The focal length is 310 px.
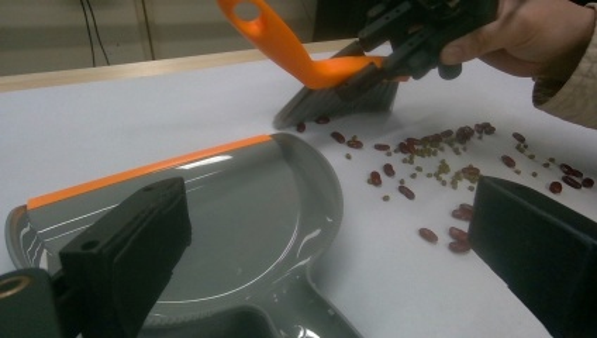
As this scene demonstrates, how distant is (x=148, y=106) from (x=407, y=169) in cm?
25.4

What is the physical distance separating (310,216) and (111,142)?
6.91 inches

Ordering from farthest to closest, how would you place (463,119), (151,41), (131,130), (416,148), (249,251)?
(151,41), (463,119), (416,148), (131,130), (249,251)

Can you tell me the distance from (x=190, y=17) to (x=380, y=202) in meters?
1.415

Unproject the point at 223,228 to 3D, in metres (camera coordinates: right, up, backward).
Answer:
(-0.048, -0.038, -0.194)

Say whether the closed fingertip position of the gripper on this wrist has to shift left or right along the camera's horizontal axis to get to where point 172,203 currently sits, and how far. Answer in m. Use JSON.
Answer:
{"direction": "left", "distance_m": 0.042}

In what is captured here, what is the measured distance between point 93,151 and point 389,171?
24.2 centimetres

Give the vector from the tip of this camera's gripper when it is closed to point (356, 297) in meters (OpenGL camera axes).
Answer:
(0.023, -0.064, -0.056)

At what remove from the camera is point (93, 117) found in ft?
0.905

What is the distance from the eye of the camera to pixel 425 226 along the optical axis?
8.59 inches

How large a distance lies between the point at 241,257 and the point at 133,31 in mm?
1378

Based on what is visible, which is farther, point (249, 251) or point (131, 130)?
point (131, 130)

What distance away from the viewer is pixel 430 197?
243mm

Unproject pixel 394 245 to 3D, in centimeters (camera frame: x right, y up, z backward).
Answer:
(6.3, -5.0, -20.1)

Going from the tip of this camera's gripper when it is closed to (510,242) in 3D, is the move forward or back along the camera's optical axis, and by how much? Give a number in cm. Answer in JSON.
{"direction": "back", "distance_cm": 3.7}

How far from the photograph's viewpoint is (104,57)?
119.3cm

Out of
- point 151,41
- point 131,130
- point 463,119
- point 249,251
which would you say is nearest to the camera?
point 249,251

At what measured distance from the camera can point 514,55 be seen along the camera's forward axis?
0.259 m

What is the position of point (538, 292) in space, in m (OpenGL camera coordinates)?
(0.055, -0.028, -0.070)

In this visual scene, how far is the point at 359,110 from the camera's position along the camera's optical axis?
0.343 m

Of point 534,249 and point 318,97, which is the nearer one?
point 534,249

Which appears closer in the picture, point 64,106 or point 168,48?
point 64,106

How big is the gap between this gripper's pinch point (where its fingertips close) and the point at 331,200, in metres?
0.112

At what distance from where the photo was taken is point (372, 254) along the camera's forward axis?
0.194 m

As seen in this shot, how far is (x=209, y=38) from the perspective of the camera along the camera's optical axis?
143.3 centimetres

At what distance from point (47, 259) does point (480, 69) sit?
24.00 inches

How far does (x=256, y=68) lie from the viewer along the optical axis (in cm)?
40.7
